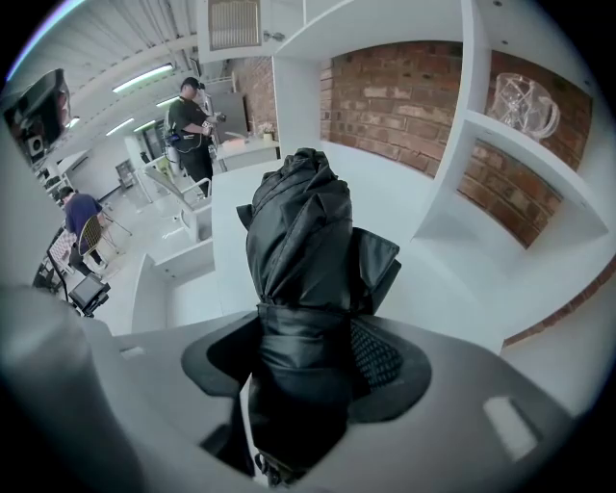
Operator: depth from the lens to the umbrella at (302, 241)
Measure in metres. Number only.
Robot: 0.090
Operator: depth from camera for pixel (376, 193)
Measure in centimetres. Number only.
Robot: 43.8
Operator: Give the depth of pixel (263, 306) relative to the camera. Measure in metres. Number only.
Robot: 0.090
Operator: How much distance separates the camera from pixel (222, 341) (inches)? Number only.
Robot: 2.4
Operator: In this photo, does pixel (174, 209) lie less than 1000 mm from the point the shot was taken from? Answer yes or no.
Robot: no
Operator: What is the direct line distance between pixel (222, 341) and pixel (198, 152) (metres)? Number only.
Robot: 2.105
